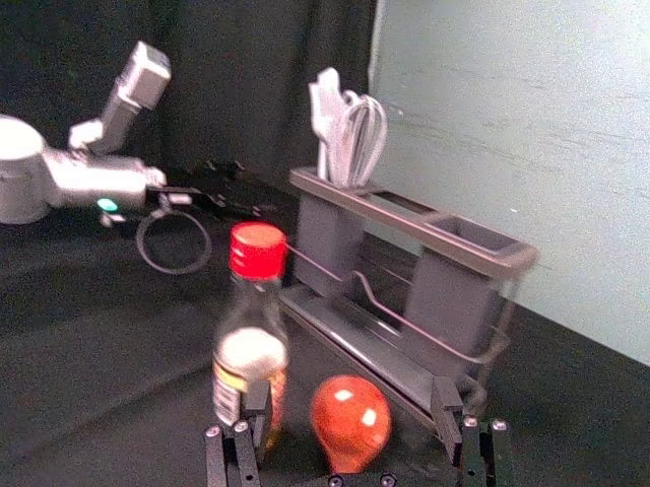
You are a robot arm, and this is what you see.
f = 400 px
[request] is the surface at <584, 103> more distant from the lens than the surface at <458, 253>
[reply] yep
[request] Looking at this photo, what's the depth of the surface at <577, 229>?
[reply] ~29.2 in
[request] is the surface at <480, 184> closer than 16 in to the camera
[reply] nope
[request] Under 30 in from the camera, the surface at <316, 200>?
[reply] yep
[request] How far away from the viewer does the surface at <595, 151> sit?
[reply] ~27.3 in
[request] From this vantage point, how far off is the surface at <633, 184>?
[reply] ~26.3 in
